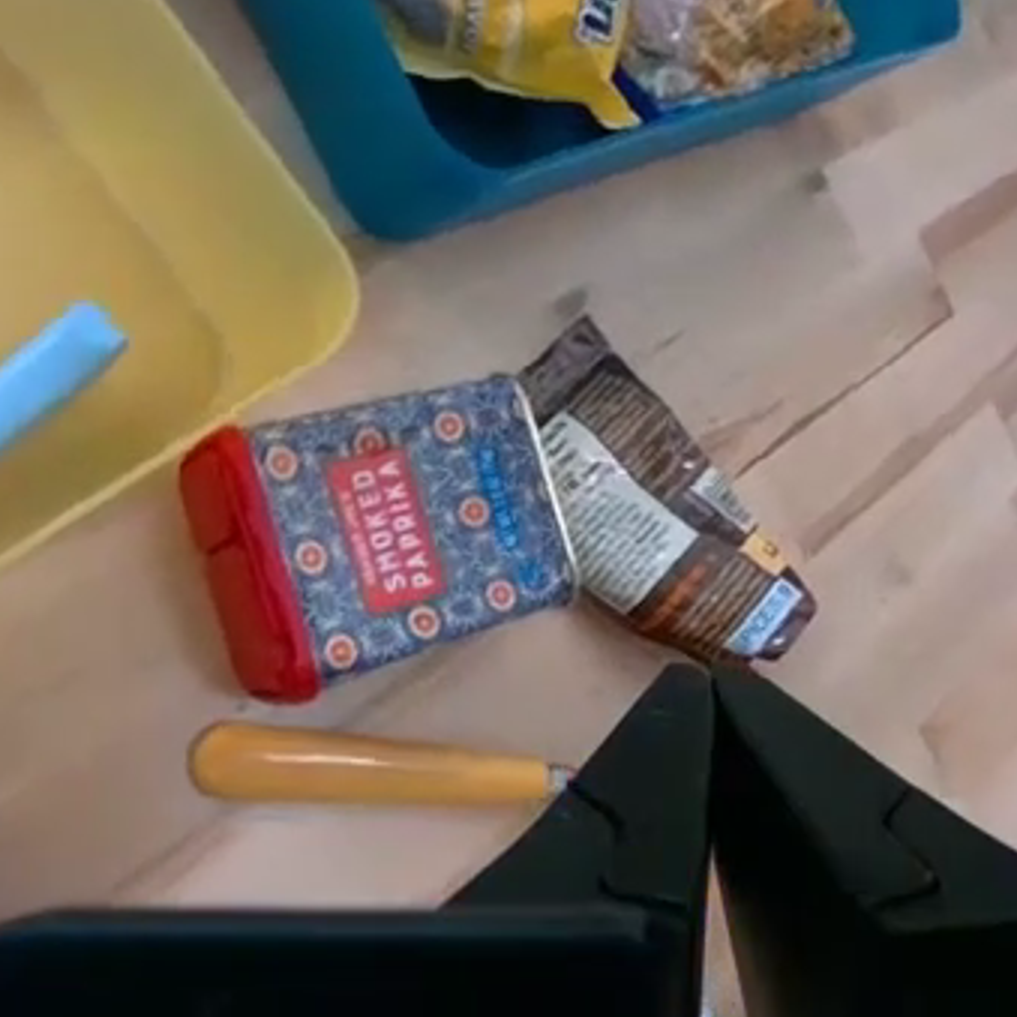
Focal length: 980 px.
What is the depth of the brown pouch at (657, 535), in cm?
31.1
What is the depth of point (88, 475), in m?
0.237
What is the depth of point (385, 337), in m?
0.288
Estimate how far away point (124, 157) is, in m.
0.245
